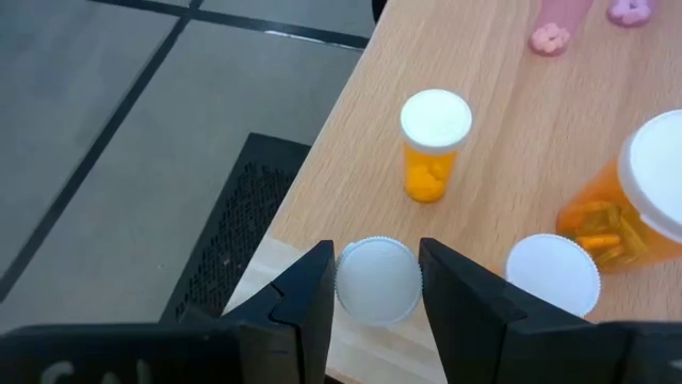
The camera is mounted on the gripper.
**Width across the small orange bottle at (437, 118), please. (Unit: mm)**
21

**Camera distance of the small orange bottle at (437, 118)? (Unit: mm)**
131

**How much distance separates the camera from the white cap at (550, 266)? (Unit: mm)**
105

